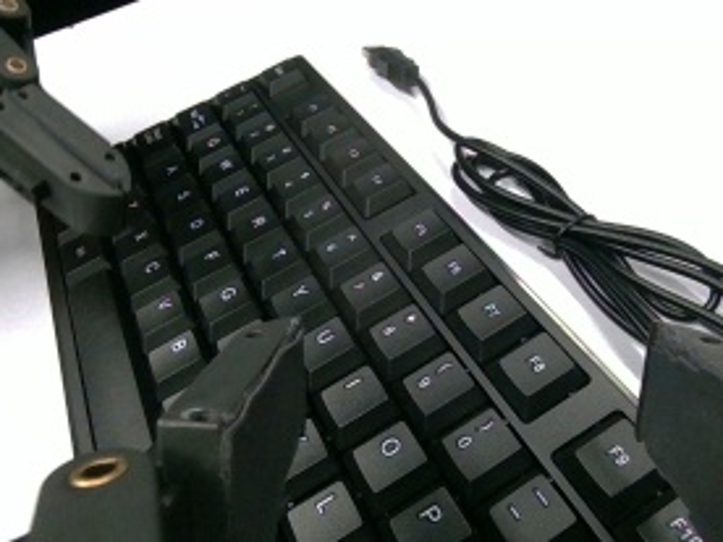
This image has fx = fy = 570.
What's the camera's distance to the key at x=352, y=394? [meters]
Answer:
0.142 m
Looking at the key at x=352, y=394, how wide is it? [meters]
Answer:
0.016 m
